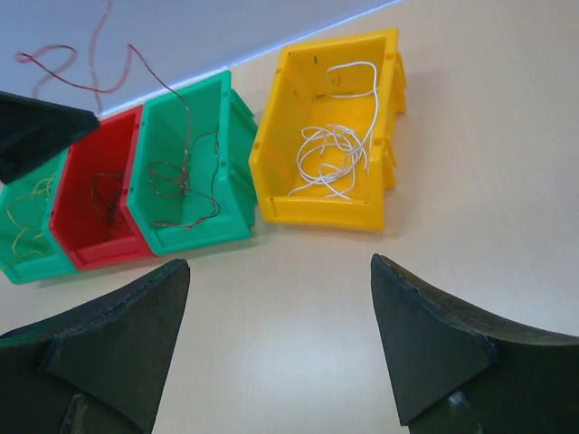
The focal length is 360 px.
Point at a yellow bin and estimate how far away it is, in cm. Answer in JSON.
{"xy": [302, 101], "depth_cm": 39.4}
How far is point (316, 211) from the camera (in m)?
0.327
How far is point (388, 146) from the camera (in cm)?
29.1
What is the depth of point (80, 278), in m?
0.468
